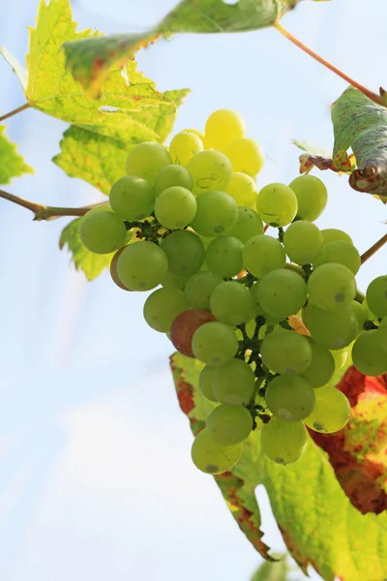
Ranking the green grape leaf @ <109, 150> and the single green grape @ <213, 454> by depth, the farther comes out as the green grape leaf.
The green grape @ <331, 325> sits 26 centimetres from the camera.
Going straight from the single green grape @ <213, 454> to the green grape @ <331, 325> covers 6 centimetres.
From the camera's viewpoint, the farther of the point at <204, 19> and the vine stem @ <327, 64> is the vine stem @ <327, 64>.
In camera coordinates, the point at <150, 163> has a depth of 29 centimetres.
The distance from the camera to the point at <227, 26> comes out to 26 centimetres.
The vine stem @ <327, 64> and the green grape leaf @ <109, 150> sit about 12 centimetres from each other.
